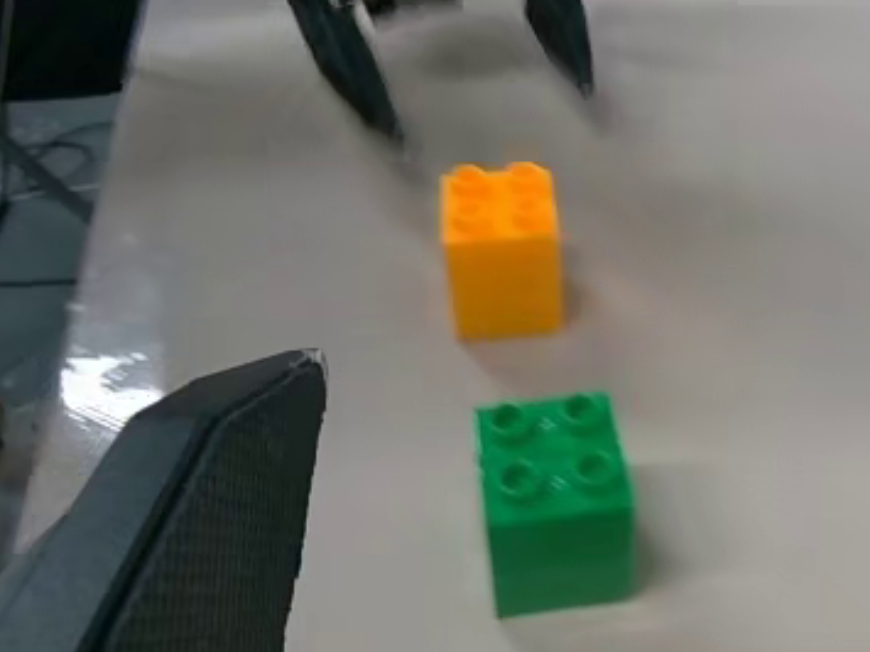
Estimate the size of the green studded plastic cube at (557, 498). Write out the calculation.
Real span ≈ 4.5 cm
Edges: (545, 400), (571, 607)
Span in pixels = √((571 − 545)² + (607 − 400)²) = 209 px
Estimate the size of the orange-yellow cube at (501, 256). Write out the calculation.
Real span ≈ 4.6 cm
Edges: (496, 173), (507, 337)
Span in pixels = √((507 − 496)² + (337 − 173)²) = 164 px
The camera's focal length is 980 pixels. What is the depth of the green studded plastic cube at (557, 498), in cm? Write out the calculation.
Depth = focal length × real span ÷ span in pixels = 980 × 4.5 ÷ 209 = 21.1 cm
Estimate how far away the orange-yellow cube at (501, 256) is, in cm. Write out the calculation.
Depth = focal length × real span ÷ span in pixels = 980 × 4.6 ÷ 164 = 27.5 cm
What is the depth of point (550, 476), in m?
0.198
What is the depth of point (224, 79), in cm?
38.7
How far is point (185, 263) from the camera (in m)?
0.303
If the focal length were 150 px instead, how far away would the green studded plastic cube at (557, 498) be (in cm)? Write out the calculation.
Depth = focal length × real span ÷ span in pixels = 150 × 4.5 ÷ 209 = 3.2 cm
